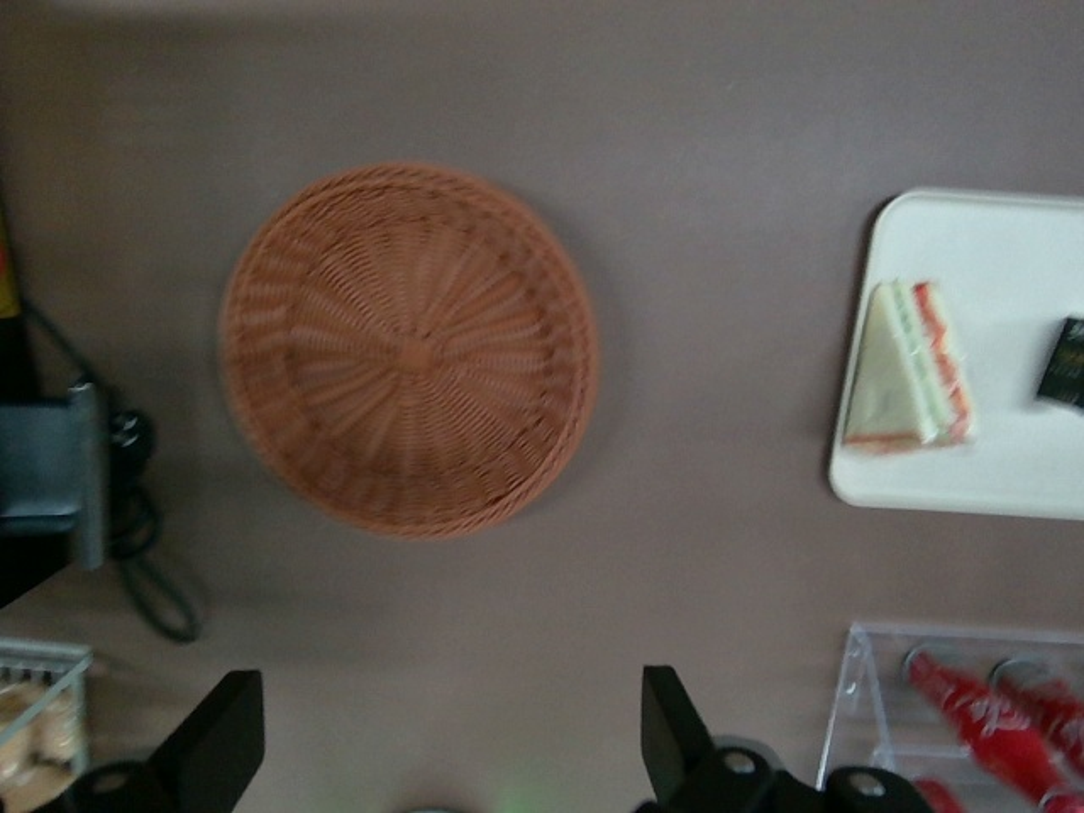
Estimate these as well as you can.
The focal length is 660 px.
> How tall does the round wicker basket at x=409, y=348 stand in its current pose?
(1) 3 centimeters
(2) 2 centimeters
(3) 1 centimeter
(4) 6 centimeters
4
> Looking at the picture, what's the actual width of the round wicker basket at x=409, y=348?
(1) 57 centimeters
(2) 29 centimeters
2
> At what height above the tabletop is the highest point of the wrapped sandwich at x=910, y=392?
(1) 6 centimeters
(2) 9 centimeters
1
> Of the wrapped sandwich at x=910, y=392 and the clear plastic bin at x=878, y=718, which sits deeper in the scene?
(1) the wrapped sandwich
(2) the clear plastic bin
2
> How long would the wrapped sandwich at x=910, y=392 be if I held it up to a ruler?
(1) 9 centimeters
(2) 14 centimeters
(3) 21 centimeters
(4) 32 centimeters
2
